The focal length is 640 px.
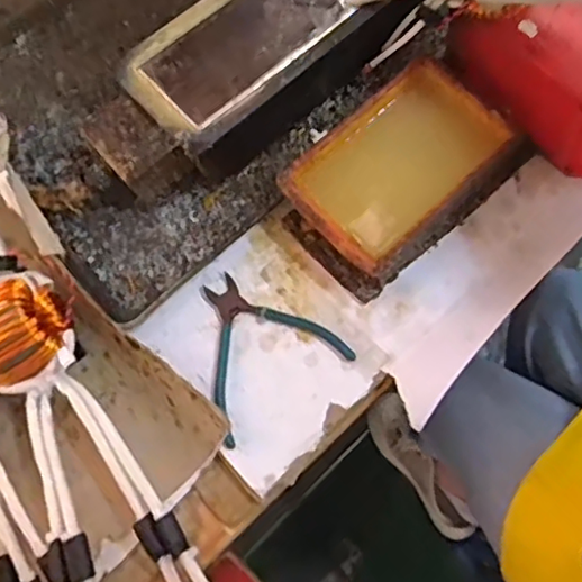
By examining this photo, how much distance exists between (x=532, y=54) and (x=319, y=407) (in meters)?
0.36

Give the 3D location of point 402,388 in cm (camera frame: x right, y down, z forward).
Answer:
(10.1, 8.2, 57.2)

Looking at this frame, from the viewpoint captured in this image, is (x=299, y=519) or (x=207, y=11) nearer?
(x=207, y=11)

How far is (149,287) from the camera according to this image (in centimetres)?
64.8

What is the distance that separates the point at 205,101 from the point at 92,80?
0.20 m

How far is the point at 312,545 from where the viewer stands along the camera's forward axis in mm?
1218

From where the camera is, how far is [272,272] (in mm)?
631

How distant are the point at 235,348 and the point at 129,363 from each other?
96 mm

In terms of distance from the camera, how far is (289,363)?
1.972 ft

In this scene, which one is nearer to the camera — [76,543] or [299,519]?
[76,543]

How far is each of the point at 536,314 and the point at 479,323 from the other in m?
0.15

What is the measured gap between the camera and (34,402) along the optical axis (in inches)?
23.61

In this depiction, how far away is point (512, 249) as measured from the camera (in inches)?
23.24

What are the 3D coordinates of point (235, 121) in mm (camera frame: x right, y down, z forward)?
(-49, -157, 588)

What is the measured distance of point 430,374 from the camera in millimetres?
566

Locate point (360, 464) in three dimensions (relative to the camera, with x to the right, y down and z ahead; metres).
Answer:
(0.128, 0.289, 1.161)

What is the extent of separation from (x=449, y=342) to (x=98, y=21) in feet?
1.80

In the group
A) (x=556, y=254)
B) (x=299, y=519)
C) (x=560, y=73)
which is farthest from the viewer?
(x=299, y=519)

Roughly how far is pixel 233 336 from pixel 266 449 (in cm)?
10.4

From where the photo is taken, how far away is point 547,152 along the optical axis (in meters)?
0.60

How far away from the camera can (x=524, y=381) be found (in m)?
0.68

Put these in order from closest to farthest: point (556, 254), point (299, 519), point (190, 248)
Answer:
1. point (556, 254)
2. point (190, 248)
3. point (299, 519)

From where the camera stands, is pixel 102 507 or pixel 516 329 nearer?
pixel 102 507
